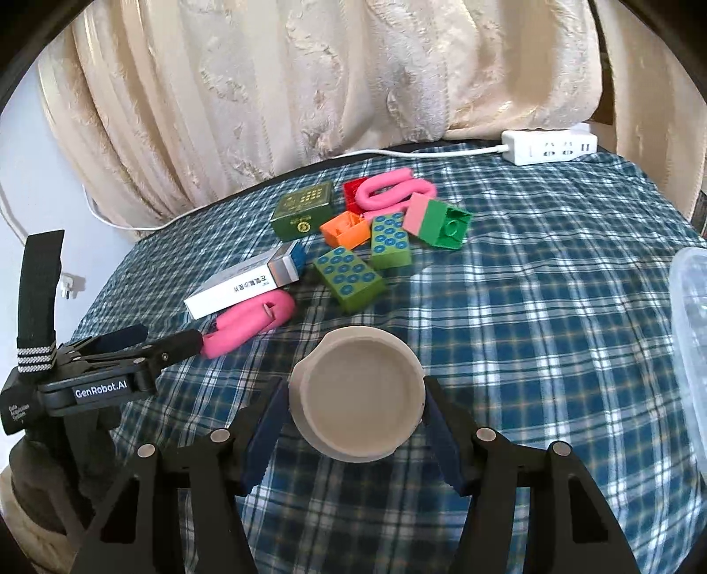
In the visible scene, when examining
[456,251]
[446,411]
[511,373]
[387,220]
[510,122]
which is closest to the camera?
[446,411]

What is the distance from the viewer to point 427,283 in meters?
0.183

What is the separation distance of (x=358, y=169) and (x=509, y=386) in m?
0.369

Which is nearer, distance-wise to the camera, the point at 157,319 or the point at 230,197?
the point at 157,319

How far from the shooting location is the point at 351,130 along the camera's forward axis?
0.374 meters

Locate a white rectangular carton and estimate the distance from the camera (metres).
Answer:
[234,287], 0.194 metres

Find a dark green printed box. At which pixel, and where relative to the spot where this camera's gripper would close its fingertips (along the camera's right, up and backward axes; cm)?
(303, 214), offset (-5.3, 13.2, -12.9)

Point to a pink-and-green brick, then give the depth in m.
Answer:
(438, 221), 0.179 m

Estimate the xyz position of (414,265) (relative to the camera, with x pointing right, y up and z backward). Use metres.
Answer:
(0.044, 0.034, -0.201)

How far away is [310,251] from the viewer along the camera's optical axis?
25.6cm

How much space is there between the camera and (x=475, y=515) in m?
0.044

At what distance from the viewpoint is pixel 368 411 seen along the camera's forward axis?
0.341 feet

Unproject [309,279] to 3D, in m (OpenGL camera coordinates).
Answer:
(-0.039, 0.026, -0.225)

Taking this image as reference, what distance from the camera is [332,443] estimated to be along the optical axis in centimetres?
9.6

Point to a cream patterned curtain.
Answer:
[309,80]

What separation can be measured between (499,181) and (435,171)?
0.281ft

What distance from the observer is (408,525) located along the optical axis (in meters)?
0.093

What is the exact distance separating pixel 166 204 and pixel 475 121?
67.6cm

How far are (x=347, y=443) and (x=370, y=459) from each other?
0.011 metres

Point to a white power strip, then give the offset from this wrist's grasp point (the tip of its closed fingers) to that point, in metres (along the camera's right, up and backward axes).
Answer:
[548, 148], offset (0.263, 0.258, -0.123)

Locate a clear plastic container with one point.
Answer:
[689, 331]

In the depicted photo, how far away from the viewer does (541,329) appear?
0.445ft

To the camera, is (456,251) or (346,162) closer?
(456,251)
